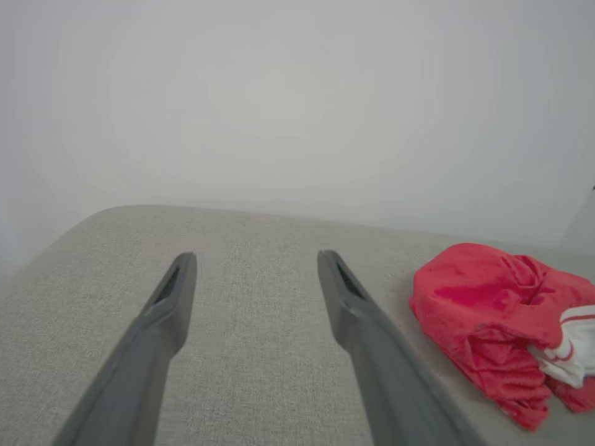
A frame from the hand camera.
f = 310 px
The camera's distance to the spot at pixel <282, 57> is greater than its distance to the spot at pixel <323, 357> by 10.2 in.
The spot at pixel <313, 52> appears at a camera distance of 21.2 in.
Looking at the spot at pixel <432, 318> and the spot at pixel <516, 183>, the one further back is the spot at pixel <516, 183>.
